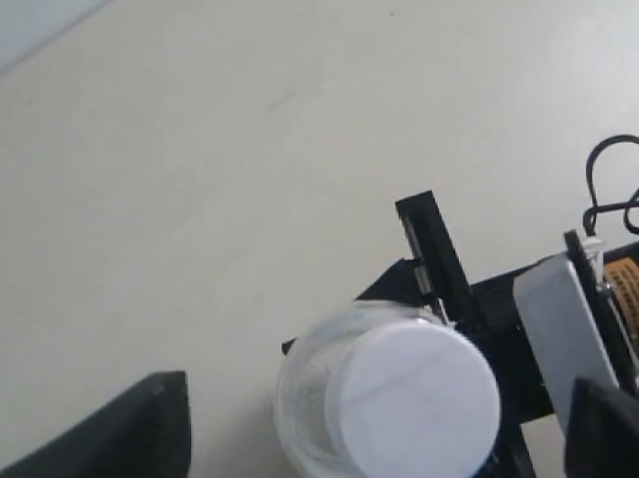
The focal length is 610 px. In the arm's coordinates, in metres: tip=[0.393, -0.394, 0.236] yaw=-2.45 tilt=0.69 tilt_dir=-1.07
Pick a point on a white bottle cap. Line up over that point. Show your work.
White bottle cap: at (411, 399)
Where the gripper would land: (379, 423)
Error right in the image ≈ 0.007 m
Error up in the image ≈ 0.005 m
Image right, in the arm's axes = (cos(yaw), sin(yaw)) = (cos(-2.45), sin(-2.45)) = (-0.770, -0.638)
Image up, in the arm's axes = (-sin(yaw), cos(yaw)) = (0.638, -0.770)
Move = error right × image right + error up × image up = 0.007 × (-0.770, -0.638) + 0.005 × (0.638, -0.770) = (-0.002, -0.008) m
Target = tip + move = (0.393, -0.394) + (-0.002, -0.008) = (0.391, -0.402) m
Length of the move = √((-0.002)² + (-0.008)²) = 0.008 m
Lined up to begin with (within 0.02 m)? 0.008 < 0.02, so yes
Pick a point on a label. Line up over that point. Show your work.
Label: at (635, 298)
Where the gripper would land: (379, 423)
Error right in the image ≈ 0.116 m
Error up in the image ≈ 0.053 m
Image right, in the arm's axes = (cos(yaw), sin(yaw)) = (cos(-2.45), sin(-2.45)) = (-0.770, -0.638)
Image up, in the arm's axes = (-sin(yaw), cos(yaw)) = (0.638, -0.770)
Move = error right × image right + error up × image up = 0.116 × (-0.770, -0.638) + 0.053 × (0.638, -0.770) = (-0.056, -0.115) m
Target = tip + move = (0.393, -0.394) + (-0.056, -0.115) = (0.337, -0.509) m
Length of the move = √((-0.056)² + (-0.115)²) = 0.128 m
Lined up to begin with (within 0.02 m)? 0.128 ≥ 0.02, so no
